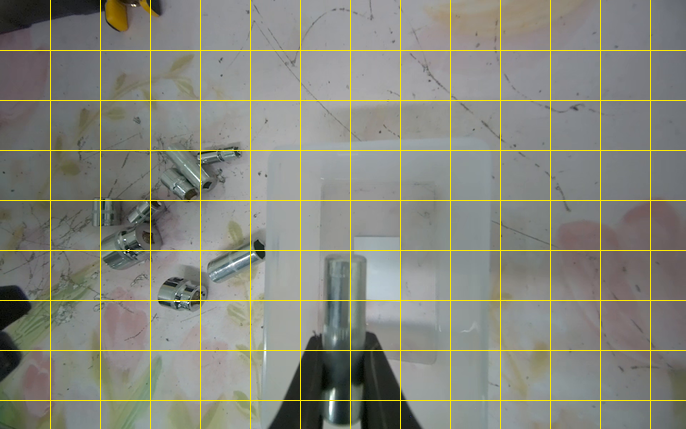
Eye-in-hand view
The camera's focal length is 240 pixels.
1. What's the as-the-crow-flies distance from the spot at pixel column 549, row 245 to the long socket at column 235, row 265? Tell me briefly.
Around 9.2 in, point to point.
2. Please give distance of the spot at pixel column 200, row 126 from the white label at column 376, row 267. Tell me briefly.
Roughly 7.9 in in a straight line.
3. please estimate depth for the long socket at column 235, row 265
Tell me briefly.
Around 7.9 in.
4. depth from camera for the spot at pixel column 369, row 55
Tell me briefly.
Maybe 7.6 in.
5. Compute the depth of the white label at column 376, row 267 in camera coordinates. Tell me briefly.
Roughly 7.3 in.
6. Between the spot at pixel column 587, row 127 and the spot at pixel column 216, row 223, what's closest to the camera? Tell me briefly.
The spot at pixel column 587, row 127 is closest.
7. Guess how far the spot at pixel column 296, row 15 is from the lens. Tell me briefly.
8.2 in or so.
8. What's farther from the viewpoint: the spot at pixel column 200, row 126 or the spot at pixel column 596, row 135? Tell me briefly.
The spot at pixel column 200, row 126 is the more distant one.
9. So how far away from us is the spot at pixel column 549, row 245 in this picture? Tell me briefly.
The depth is 6.5 in.
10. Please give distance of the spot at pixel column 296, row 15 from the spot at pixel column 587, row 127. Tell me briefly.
roughly 9.2 in
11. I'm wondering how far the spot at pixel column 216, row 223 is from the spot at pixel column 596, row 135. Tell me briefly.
Somewhere around 11.7 in.
